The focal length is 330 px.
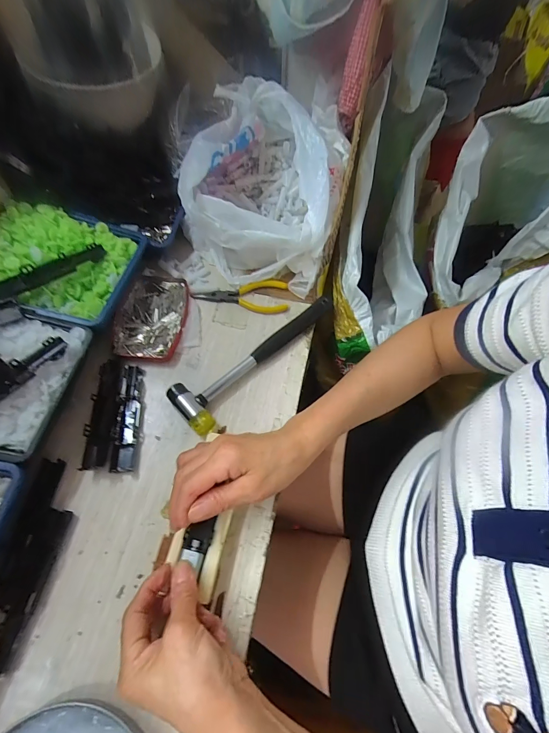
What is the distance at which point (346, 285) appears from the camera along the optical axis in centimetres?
44.1

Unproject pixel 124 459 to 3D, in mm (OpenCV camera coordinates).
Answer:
(-153, 94, 337)

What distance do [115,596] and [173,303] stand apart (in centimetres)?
31.4

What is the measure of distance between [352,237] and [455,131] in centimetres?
79.7

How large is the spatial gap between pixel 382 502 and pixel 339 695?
9.49 inches

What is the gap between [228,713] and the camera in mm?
198

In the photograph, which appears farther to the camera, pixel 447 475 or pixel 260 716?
pixel 447 475

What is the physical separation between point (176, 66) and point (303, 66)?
0.180 meters

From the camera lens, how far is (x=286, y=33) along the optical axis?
402mm

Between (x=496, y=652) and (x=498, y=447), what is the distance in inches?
4.51

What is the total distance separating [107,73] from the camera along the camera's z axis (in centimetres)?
42.4

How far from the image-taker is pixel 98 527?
0.314m

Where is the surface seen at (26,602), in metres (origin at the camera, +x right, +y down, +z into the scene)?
(-0.211, 0.201, 0.283)

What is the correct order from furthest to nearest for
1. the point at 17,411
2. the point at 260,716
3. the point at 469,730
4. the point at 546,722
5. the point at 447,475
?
the point at 17,411, the point at 447,475, the point at 260,716, the point at 469,730, the point at 546,722

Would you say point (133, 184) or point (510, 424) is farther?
point (133, 184)

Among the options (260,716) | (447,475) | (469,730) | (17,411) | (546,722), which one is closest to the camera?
(546,722)

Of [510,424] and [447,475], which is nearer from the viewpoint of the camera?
[510,424]

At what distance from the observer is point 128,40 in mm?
445

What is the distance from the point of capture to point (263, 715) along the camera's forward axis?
0.211m

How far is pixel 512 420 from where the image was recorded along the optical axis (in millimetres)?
226

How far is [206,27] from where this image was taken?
1.562ft

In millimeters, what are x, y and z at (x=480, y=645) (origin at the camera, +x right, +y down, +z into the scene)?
(116, 157, 187)

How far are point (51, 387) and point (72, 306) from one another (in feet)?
0.343
